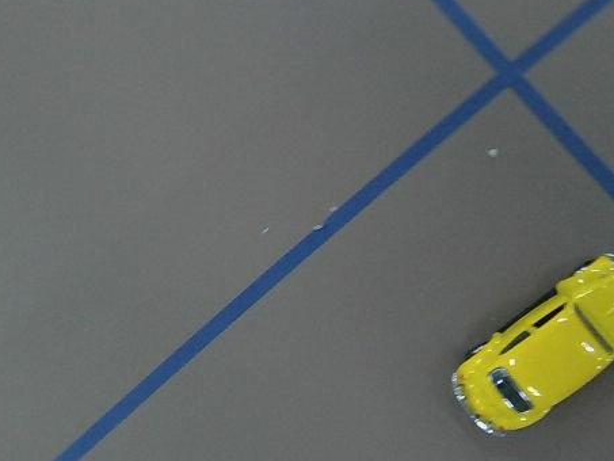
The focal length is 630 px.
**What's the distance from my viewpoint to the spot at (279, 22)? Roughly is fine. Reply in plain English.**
Close to 368 mm.

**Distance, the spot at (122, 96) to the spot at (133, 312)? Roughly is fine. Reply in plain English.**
Around 128 mm.

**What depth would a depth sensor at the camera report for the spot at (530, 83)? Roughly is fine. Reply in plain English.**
It's roughly 352 mm from the lens.

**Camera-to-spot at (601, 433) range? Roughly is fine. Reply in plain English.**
Around 338 mm.

